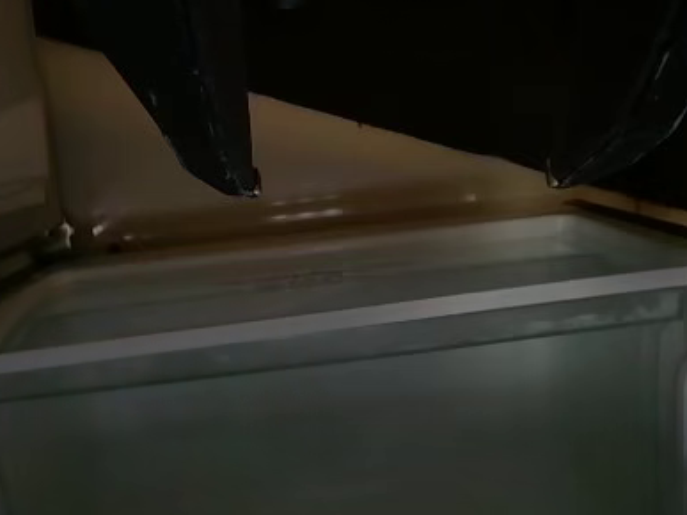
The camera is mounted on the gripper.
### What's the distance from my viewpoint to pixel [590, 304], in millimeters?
433 millimeters

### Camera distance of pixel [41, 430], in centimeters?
42.0 centimeters

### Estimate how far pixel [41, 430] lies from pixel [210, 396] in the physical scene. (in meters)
0.103 meters

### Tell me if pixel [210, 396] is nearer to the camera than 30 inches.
yep

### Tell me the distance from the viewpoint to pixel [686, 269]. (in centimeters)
42.3 centimeters

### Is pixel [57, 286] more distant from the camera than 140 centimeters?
nope

